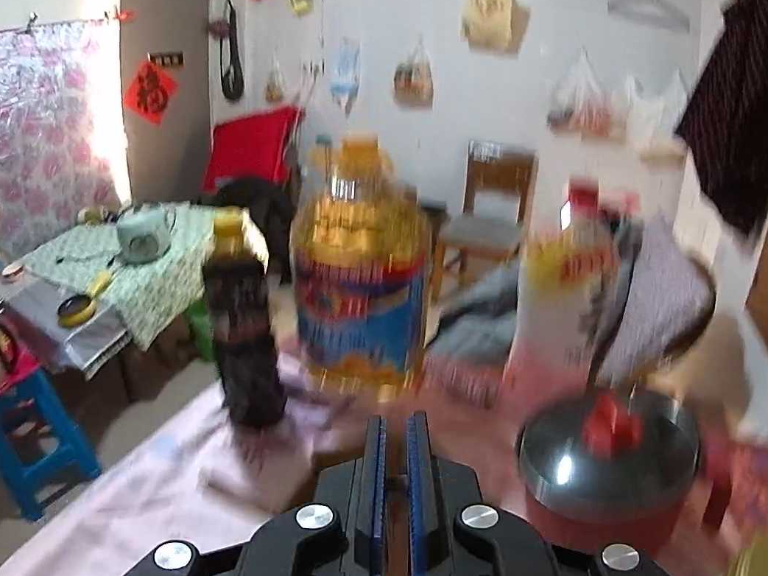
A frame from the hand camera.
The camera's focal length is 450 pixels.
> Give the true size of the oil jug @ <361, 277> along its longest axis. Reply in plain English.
Measured end to end, the oil jug @ <361, 277> is approximately 29.3 cm.
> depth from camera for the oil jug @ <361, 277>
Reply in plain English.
From the lens, the oil jug @ <361, 277> is about 48.3 cm away.
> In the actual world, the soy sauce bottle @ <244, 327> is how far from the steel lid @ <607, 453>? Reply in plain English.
A straight line from the soy sauce bottle @ <244, 327> to the steel lid @ <607, 453> would be 38.5 cm long.
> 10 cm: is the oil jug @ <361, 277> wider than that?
yes
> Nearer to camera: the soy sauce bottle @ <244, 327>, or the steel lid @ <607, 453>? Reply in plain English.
Comparing how far the soy sauce bottle @ <244, 327> and the steel lid @ <607, 453> are from the camera, the nearer is the steel lid.
